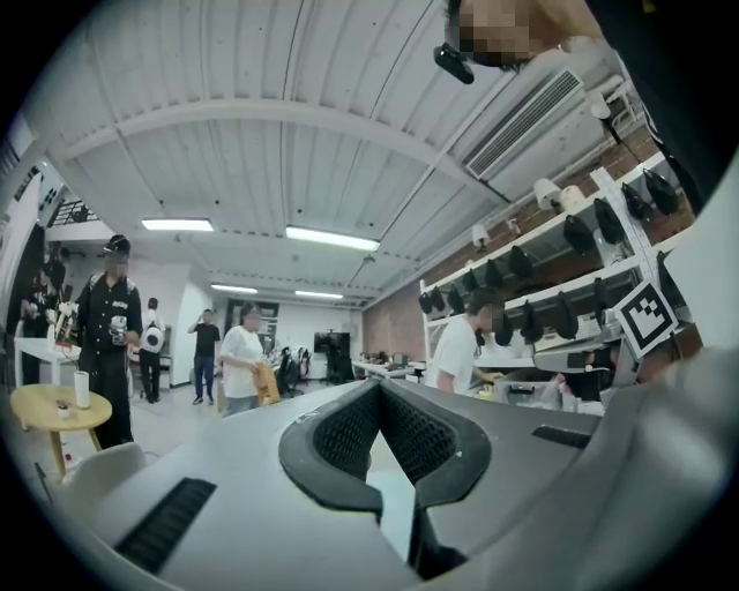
Q1. Check whether pixel x=401, y=148 lies at a greater depth than pixel x=505, y=216. Return a boolean.
A1. False

Q2. I'd like to know which is nearer the camera: pixel x=266, y=275 or pixel x=448, y=354. Use a full sentence.
A2. Between pixel x=448, y=354 and pixel x=266, y=275, the nearer to the camera turns out to be pixel x=448, y=354.

Q3. Roughly how far is pixel x=262, y=171 from pixel x=344, y=179 in the actual scene? Use a full sentence.
A3. The segment joining pixel x=262, y=171 and pixel x=344, y=179 has a length of 0.90m.

Q4. Quick check: how far is pixel x=448, y=354 from pixel x=505, y=216? Tell me briefly.
A4. Pixel x=505, y=216 lies at a distance from pixel x=448, y=354 of about 1.83m.

Q5. I'd like to know the distance between pixel x=401, y=148 and pixel x=266, y=275. Tell me briefly.
A5. The distance from pixel x=401, y=148 to pixel x=266, y=275 is 4.08m.

